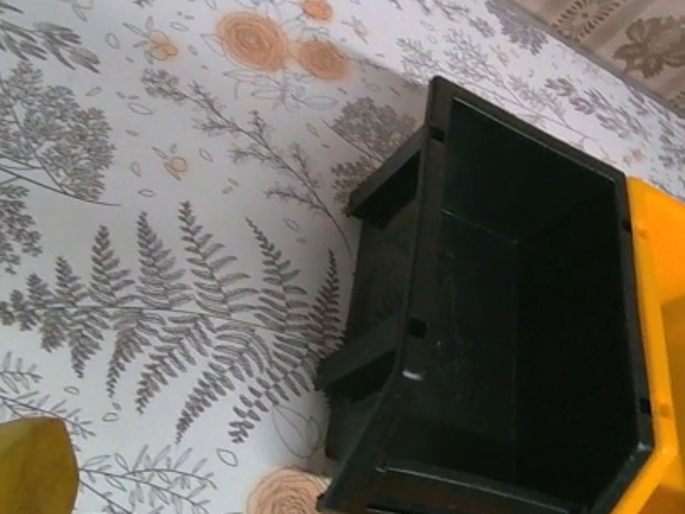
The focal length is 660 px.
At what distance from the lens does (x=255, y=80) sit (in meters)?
0.344

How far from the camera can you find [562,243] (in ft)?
1.119

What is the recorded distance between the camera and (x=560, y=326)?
0.323m

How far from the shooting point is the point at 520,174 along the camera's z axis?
327 millimetres

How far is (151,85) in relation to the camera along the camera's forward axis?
314 mm

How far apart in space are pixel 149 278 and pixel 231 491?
0.296ft

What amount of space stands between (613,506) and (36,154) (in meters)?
0.279

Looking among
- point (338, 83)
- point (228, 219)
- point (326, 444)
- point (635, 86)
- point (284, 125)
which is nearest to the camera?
point (326, 444)

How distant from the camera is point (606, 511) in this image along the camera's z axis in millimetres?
271

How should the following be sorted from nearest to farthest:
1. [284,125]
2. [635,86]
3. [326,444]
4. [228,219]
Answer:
1. [326,444]
2. [228,219]
3. [284,125]
4. [635,86]

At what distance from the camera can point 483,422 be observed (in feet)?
1.058

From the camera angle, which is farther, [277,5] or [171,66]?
[277,5]

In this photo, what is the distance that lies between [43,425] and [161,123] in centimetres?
23.6

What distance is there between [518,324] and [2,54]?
28.1 cm

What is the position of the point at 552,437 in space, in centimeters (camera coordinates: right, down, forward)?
(9.7, 8.3, 30.3)

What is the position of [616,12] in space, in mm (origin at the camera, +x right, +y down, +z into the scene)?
(225, -201, 510)

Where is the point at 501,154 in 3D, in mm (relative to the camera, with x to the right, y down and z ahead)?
(79, -51, 316)

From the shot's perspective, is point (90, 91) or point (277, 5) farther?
point (277, 5)

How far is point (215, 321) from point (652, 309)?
0.639ft

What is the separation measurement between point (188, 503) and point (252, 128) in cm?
17.4

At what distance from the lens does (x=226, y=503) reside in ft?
0.850

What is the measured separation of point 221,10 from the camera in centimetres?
35.2

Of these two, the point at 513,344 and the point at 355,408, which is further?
the point at 513,344
